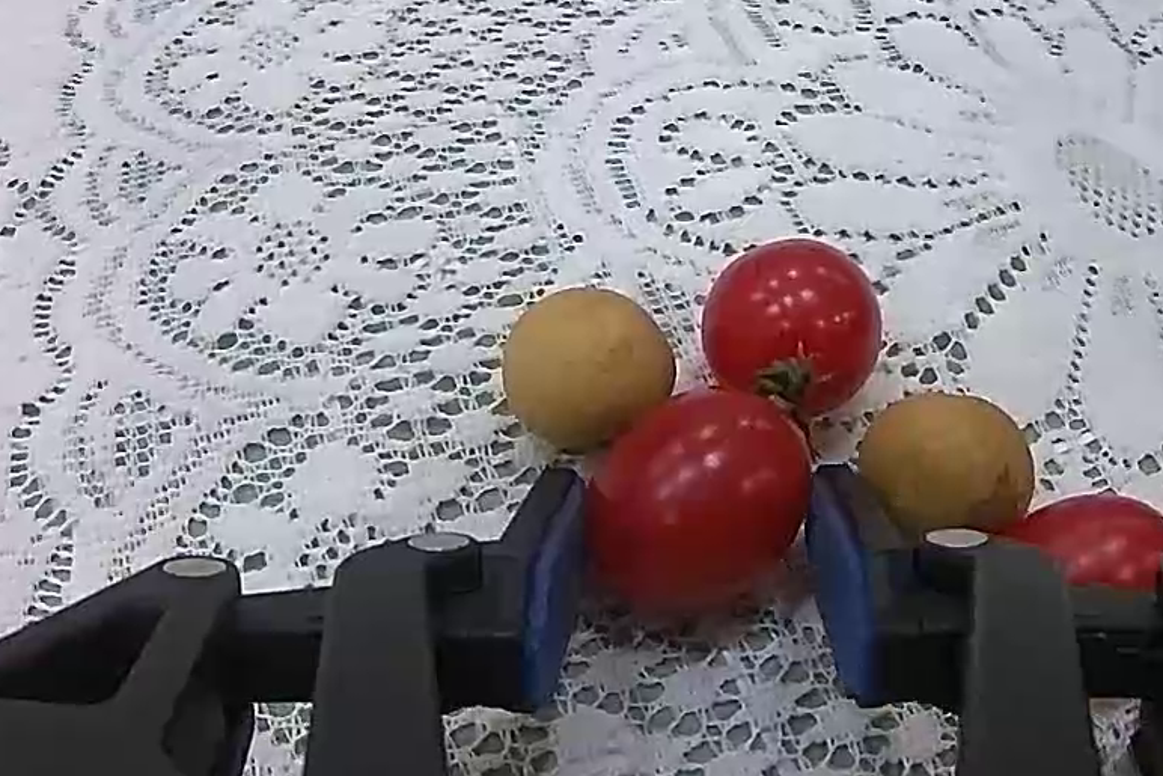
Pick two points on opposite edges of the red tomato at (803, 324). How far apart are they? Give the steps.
True size ≈ 2.9 cm
Edges: (711, 291), (879, 353)
Size in pixels = √((879 − 711)² + (353 − 291)²) = 179 px
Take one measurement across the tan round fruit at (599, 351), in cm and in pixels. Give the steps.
True size ≈ 2.6 cm
Edges: (515, 414), (648, 316)
Size in pixels = √((648 − 515)² + (414 − 316)²) = 165 px
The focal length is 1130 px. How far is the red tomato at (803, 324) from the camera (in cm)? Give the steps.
Distance from the camera = focal length × true size / size in pixels = 1130 × 2.9 / 179 = 18.3 cm
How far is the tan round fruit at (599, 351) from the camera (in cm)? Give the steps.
Distance from the camera = focal length × true size / size in pixels = 1130 × 2.6 / 165 = 17.8 cm
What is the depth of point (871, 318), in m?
0.182
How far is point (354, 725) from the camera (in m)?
0.071
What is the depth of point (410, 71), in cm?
25.9
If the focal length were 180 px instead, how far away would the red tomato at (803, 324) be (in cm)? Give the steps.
Distance from the camera = focal length × true size / size in pixels = 180 × 2.9 / 179 = 2.9 cm
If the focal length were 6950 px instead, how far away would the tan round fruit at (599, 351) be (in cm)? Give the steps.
Distance from the camera = focal length × true size / size in pixels = 6950 × 2.6 / 165 = 109.5 cm
